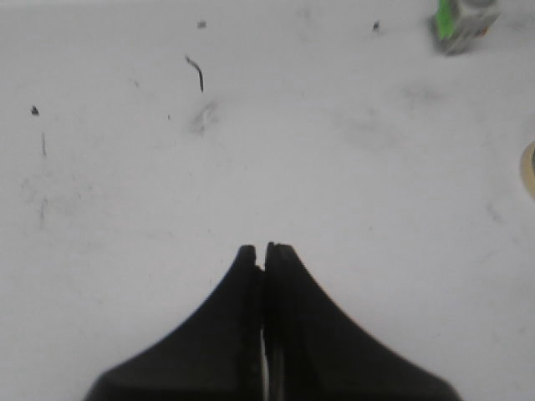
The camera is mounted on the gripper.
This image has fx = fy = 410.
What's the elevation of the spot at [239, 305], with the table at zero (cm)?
19.7 cm.
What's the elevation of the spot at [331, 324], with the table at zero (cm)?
20.4 cm.
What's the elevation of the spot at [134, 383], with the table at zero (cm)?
22.3 cm.
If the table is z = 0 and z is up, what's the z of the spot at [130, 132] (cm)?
0.0 cm.
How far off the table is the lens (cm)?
28.5 cm.
